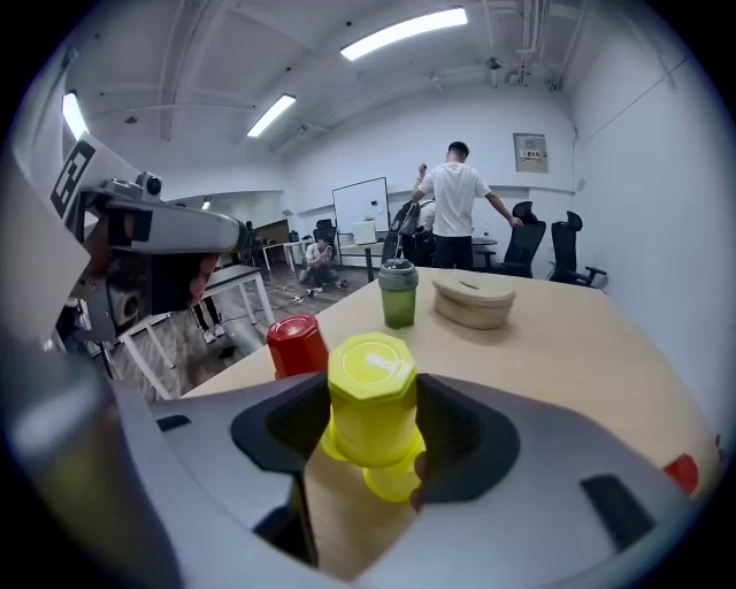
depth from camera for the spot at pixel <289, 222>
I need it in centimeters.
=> approximately 446.0 centimeters
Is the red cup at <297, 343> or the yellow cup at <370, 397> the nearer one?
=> the yellow cup
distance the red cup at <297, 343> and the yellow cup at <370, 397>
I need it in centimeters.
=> approximately 8.1 centimeters
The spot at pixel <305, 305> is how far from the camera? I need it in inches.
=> approximately 91.2 inches
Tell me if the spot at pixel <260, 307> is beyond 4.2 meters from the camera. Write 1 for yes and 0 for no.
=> 0
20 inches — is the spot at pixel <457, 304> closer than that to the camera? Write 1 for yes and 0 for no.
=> 1
